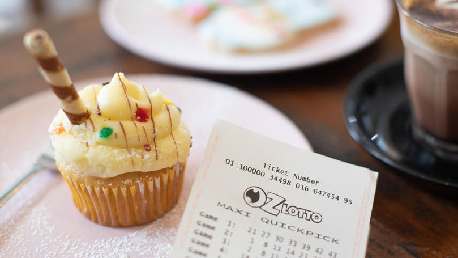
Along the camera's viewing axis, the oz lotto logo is 30.6 centimeters out.
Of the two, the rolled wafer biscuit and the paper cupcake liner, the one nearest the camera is the rolled wafer biscuit.
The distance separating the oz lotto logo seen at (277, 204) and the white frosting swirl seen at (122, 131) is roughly 8.9 centimeters.
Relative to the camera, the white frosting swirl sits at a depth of 32.8 centimeters.
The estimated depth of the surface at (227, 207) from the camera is 30.1 centimeters.
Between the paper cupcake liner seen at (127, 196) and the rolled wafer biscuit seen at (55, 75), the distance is 8.3 centimeters.
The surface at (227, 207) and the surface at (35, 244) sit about 11.3 centimeters from each other.
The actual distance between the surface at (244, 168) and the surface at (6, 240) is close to 13.7 centimeters.
